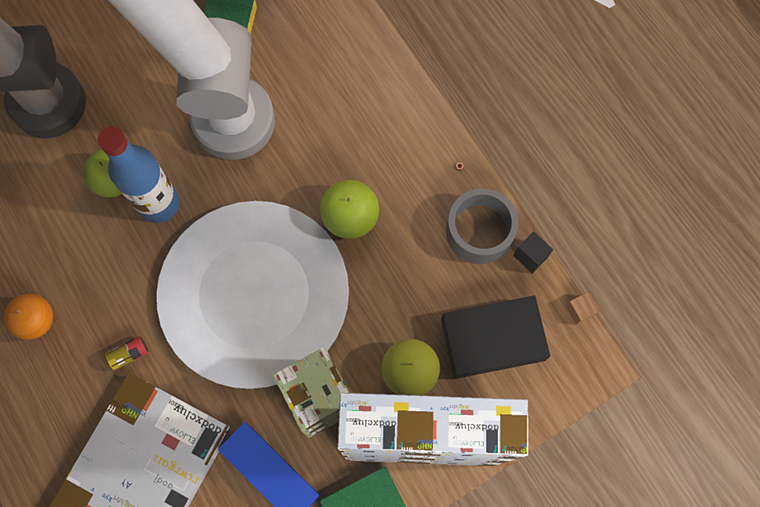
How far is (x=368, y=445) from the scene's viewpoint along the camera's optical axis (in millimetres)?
893

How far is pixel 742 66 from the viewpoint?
2260 millimetres

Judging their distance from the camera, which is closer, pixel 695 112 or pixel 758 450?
pixel 758 450

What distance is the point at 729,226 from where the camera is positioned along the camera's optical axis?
2.149 meters

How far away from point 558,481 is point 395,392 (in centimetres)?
97.6

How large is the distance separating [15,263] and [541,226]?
1.271m

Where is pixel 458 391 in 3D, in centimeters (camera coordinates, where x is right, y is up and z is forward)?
(10.4, -18.3, 119.3)

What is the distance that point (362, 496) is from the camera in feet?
3.700

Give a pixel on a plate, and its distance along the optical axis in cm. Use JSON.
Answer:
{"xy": [251, 292], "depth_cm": 122.4}

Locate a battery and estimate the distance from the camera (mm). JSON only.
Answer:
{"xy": [127, 352], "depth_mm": 1180}

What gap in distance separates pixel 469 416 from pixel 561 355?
34.2cm

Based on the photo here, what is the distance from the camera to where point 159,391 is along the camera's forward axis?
1173mm

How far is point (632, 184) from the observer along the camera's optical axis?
217.7cm

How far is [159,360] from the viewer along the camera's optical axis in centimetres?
120.4

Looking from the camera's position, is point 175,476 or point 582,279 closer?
point 175,476

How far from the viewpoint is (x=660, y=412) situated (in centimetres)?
203.3

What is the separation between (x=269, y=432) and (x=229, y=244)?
0.261 metres

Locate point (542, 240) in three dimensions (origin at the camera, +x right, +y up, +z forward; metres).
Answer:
(0.216, 0.017, 1.199)

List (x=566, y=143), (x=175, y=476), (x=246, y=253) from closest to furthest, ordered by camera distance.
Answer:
(x=175, y=476) < (x=246, y=253) < (x=566, y=143)
